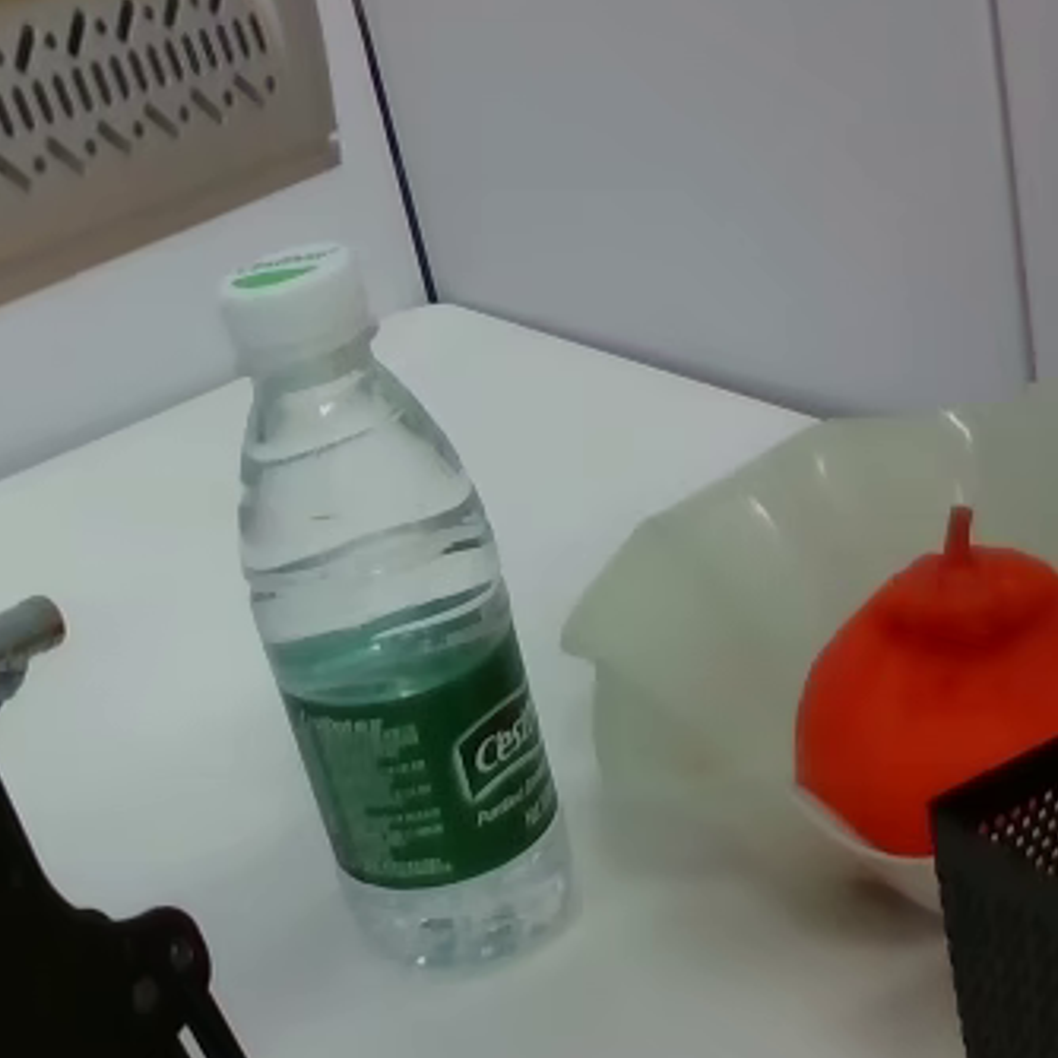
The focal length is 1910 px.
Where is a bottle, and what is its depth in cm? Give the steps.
Pixel: (381, 603)
Opposite edges: (296, 253), (466, 961)
Apparent size = sqrt((466 - 296)^2 + (961 - 253)^2) = 728 px
Real size: about 17.7 cm
Depth = focal length * real size / apparent size = 1910 * 17.7 / 728 = 46.4 cm
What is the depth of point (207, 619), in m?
0.707
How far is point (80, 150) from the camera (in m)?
0.238
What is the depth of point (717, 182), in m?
0.709
